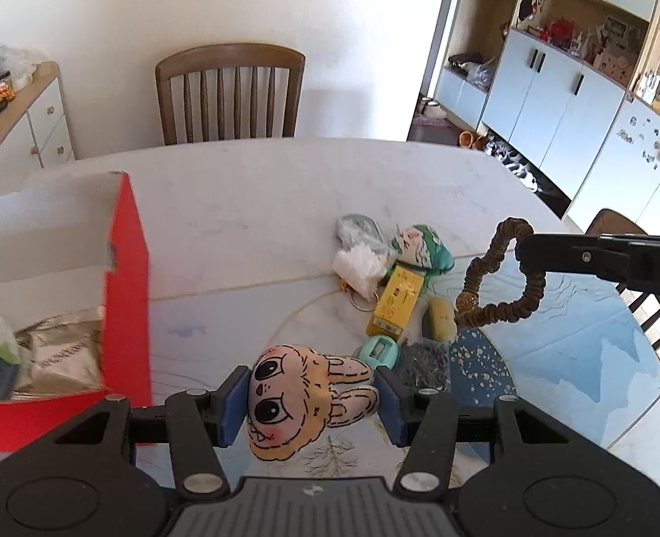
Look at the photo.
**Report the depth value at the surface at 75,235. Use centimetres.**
Approximately 30.7 centimetres

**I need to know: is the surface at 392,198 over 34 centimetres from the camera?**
Yep

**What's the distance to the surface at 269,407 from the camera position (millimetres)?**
Approximately 117 millimetres

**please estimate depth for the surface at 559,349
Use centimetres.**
Approximately 36.4 centimetres

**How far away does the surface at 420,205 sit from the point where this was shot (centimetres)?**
Approximately 50.7 centimetres

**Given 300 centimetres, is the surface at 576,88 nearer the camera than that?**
Yep

